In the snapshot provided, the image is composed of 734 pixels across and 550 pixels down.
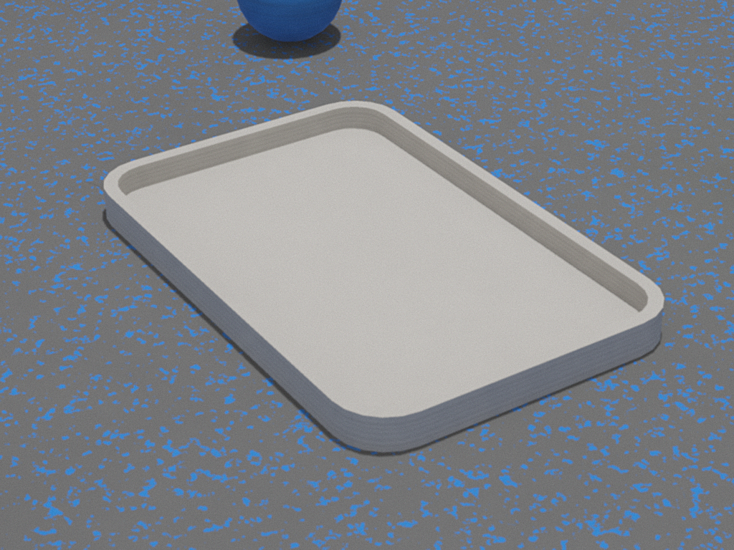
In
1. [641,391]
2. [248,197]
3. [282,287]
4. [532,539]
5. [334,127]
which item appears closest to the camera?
[532,539]

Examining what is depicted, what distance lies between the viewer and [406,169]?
23.55 inches

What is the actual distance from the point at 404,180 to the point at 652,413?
147mm

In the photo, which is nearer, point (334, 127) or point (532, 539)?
point (532, 539)

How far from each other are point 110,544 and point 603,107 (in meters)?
0.287

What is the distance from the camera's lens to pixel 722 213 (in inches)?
22.68

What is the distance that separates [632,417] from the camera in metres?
0.480

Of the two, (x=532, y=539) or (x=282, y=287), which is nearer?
(x=532, y=539)

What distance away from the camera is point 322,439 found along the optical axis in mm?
473

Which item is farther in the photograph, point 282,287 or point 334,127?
point 334,127

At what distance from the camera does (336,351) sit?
50.4 centimetres

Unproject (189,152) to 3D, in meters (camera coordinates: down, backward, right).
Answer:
(-0.041, -0.593, -0.060)

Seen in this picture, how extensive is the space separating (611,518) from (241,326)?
126 mm

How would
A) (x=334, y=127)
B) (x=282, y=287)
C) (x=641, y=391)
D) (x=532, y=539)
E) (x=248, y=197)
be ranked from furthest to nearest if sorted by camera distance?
(x=334, y=127), (x=248, y=197), (x=282, y=287), (x=641, y=391), (x=532, y=539)

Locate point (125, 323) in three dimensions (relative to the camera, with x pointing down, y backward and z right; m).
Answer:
(0.014, -0.523, -0.072)

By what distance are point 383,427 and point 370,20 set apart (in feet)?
0.954

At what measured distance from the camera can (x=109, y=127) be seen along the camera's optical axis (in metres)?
0.635

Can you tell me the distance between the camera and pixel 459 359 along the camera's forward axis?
0.500m

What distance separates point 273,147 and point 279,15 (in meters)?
0.084

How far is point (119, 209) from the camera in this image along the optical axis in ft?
1.847

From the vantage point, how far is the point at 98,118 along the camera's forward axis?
2.104 ft

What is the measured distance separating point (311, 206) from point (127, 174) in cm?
6.3

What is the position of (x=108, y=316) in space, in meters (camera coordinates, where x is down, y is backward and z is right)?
(0.013, -0.526, -0.078)
